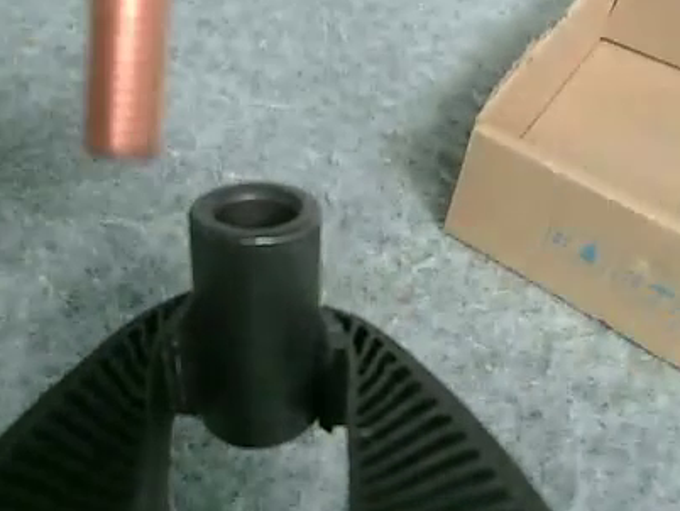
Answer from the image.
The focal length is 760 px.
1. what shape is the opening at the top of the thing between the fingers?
round, like a ring
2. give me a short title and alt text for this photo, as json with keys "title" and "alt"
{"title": "gripper holding a dark tube", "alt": "a black ribbed gripper holds a dark hollow cylinder over a speckled grey surface, with a copper-coloured rod and a cardboard box nearby"}
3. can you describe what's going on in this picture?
two black ribbed gripper fingers are holding a dark, hollow cylinder upright above a mottled grey surface. a copper-coloured rod pokes in from the top left, and an open cardboard box with faint blue markings sits on the right.
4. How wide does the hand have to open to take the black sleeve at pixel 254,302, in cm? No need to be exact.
2
